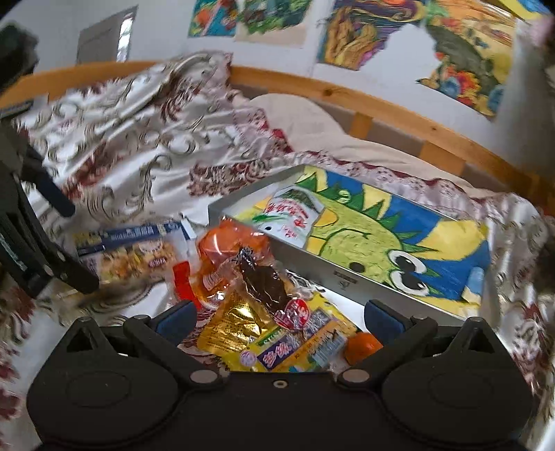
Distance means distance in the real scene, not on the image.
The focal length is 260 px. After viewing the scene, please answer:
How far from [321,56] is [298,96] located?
159mm

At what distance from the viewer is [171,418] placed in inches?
1.58

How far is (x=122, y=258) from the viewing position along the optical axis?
204mm

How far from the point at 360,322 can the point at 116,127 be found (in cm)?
49.6

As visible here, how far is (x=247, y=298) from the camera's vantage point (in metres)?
0.23

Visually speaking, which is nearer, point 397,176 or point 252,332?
point 252,332

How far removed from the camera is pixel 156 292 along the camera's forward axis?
216 millimetres

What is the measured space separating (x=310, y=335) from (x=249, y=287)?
65 millimetres

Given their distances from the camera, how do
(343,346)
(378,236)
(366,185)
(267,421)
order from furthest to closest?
(366,185) > (378,236) > (343,346) > (267,421)

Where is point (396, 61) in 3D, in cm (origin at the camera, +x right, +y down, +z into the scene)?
(30.6, -47.2, 51.7)

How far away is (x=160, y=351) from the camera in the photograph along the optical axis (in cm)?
6.4

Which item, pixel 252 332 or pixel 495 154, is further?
pixel 495 154

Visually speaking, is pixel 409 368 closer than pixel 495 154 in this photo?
Yes

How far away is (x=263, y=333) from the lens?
0.20 m

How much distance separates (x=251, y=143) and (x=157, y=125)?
0.709 ft

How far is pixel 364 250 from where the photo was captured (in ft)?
1.05

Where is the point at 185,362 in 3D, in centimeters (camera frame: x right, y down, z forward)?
(-2.5, 3.3, 6.0)

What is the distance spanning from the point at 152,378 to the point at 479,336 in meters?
0.10

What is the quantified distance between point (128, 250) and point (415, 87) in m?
0.71

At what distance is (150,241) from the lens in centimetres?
22.9

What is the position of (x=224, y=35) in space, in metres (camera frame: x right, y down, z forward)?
(-0.198, -0.713, 0.681)

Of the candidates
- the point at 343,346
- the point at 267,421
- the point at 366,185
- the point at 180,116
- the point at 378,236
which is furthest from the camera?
the point at 180,116

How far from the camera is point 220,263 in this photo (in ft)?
0.73
